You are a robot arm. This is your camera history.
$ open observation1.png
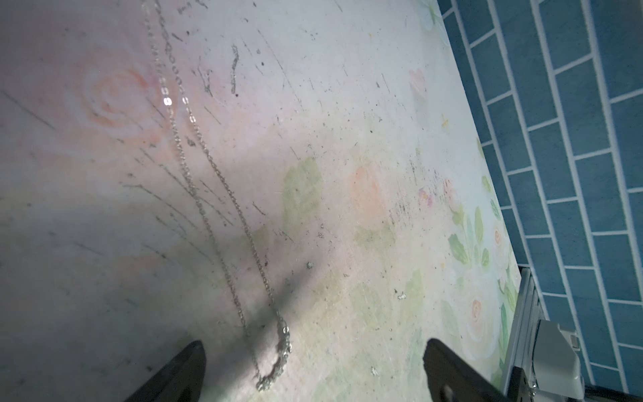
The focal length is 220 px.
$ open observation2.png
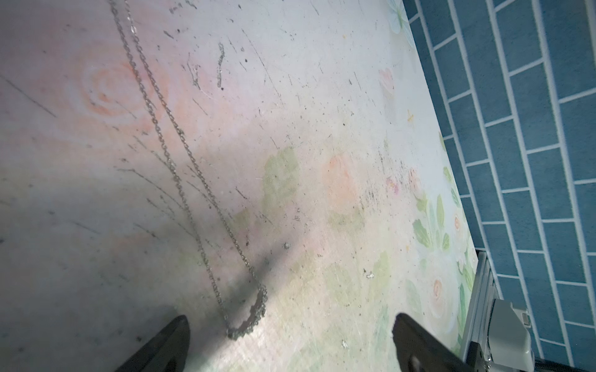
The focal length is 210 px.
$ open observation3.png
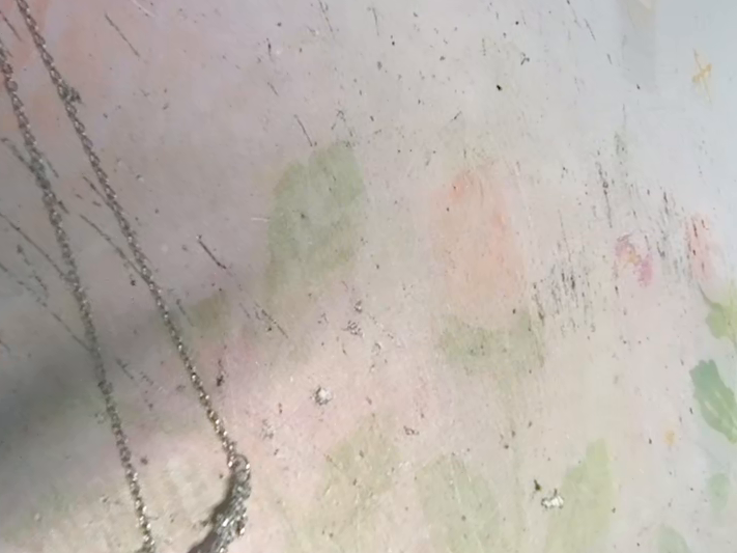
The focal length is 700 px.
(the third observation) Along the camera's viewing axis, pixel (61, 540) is 140mm out.
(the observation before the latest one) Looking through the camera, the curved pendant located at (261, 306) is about 122mm away.
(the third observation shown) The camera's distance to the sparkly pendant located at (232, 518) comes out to 161mm.
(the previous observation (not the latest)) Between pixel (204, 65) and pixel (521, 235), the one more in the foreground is pixel (204, 65).
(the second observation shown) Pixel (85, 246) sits 80mm from the camera.
